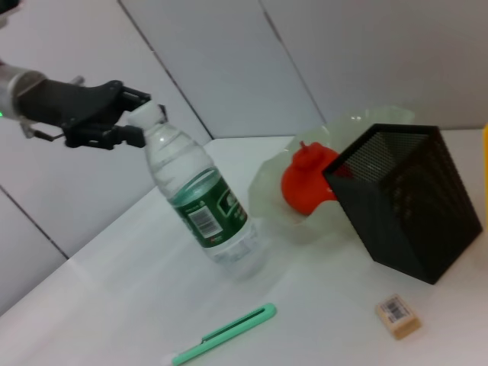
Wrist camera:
the bottle at (x=187, y=177) longest visible dimension: 0.23 m
the pen holder width, estimated: 0.10 m
true width of the bottle at (x=187, y=177): 0.06 m
